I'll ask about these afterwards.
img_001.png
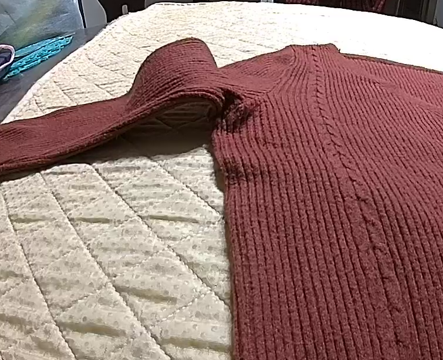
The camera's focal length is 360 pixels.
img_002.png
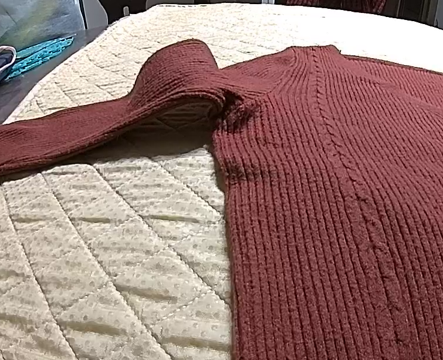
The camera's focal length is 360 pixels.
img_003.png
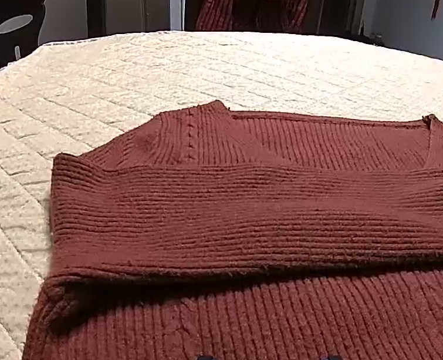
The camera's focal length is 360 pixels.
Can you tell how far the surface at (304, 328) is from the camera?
12.3 centimeters
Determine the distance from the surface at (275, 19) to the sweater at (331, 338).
96.2 centimeters
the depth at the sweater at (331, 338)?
11.9 centimeters
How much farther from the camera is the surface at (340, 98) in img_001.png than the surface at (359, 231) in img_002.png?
9.9 centimeters
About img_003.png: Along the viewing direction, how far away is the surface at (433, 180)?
19.6 centimeters
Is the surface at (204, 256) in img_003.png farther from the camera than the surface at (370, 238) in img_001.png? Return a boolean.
true
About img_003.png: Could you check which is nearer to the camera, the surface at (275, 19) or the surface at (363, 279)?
the surface at (363, 279)
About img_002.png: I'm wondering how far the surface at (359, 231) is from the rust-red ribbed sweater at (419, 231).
2.5 centimeters
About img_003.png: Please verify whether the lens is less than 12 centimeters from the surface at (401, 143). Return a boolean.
false
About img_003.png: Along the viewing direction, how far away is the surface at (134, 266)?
13.7 centimeters
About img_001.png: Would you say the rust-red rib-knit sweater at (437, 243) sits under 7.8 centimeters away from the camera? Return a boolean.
false
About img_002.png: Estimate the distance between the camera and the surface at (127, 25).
52.2 centimeters
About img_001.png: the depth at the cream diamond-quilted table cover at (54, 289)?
12.3 centimeters
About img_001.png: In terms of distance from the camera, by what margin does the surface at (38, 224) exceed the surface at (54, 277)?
2.7 centimeters
